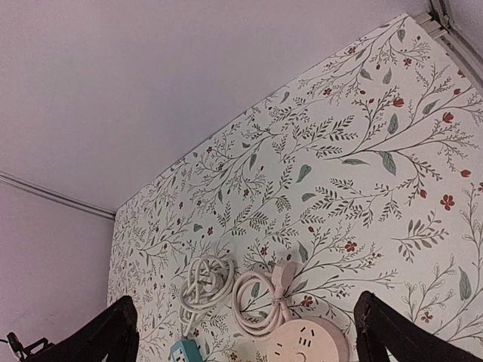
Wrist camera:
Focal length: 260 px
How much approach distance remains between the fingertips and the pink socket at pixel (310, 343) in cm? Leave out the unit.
8.3
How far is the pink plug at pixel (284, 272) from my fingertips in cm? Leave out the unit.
22.8
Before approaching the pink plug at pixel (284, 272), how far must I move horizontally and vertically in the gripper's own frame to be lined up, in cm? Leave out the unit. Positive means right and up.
5.1, -14.7
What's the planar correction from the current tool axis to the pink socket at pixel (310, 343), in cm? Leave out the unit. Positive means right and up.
7.6, -18.6
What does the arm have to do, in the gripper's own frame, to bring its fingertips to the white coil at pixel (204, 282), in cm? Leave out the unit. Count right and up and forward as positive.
-7.1, -27.0, 26.2
